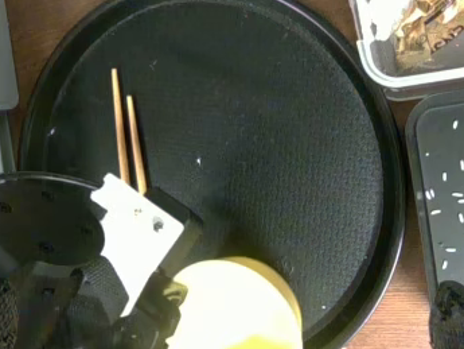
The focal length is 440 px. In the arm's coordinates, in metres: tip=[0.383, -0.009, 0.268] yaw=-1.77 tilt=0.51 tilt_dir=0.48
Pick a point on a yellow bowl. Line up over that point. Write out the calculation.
Yellow bowl: at (234, 344)
Spot straight below the gripper: (333, 173)
Offset right in the picture ≈ -0.078 m
Offset up in the picture ≈ -0.147 m
Picture right, in the arm's axes = (cos(yaw), sin(yaw)) = (cos(-1.77), sin(-1.77)) = (-0.198, -0.980)
Picture up, in the arm's axes = (-sin(yaw), cos(yaw)) = (0.980, -0.198)
Move = offset right * picture right + offset up * picture up = -0.078 * (-0.198, -0.980) + (-0.147) * (0.980, -0.198) = (-0.129, 0.106) m
New position = tip + move = (0.383, -0.009) + (-0.129, 0.106) = (0.254, 0.097) m
Distance to move = sqrt((-0.129)^2 + 0.106^2) = 0.167 m
Lined up before the move (within 0.02 m)? 0.167 >= 0.02, so no
